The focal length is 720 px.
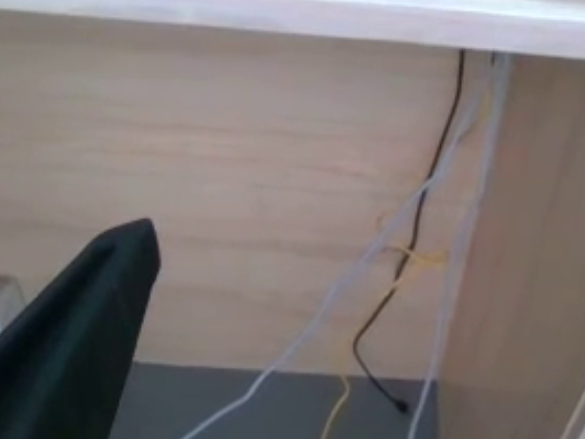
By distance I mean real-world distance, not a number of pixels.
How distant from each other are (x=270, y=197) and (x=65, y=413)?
94.1 cm

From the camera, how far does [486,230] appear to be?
0.913 m

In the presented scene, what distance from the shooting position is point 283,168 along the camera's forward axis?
99.9 centimetres

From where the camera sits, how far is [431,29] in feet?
0.986

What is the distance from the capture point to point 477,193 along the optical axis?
38.04 inches

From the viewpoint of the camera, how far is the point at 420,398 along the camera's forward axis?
1.240m

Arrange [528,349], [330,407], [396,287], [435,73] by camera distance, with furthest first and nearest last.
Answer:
1. [330,407]
2. [396,287]
3. [435,73]
4. [528,349]

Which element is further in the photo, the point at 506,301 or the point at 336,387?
the point at 336,387

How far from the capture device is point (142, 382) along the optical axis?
4.263ft

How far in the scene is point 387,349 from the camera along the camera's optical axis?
121.3cm

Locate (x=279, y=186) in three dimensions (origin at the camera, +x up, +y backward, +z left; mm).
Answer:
(43, -1020, 16)

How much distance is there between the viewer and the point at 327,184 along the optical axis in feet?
3.299

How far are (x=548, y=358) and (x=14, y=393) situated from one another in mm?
579

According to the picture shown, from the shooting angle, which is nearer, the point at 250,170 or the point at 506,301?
the point at 506,301

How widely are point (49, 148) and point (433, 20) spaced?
0.822 m

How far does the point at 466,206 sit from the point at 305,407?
479 millimetres

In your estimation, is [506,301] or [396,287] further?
[396,287]

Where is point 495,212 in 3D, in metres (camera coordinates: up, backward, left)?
(0.007, -0.875, -0.249)

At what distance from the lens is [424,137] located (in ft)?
3.061

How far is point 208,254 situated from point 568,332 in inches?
26.17

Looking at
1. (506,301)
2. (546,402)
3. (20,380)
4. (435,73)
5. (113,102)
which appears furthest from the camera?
(113,102)

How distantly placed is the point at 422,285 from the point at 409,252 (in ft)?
0.226

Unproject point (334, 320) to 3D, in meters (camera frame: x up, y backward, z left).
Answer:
(-0.168, -1.190, -0.070)
